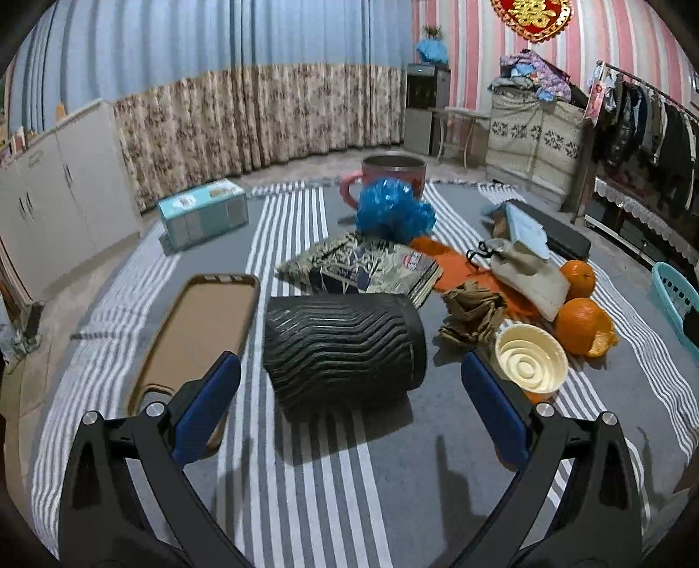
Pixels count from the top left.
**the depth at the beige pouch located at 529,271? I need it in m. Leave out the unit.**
0.206

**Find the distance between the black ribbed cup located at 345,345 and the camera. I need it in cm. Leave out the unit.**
11.3

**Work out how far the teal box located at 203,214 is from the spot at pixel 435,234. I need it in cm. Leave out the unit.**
27.3

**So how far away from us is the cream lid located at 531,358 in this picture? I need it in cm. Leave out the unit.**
15.9

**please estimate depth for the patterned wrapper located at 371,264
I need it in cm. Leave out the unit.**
23.9

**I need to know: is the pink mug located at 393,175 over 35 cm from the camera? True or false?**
false

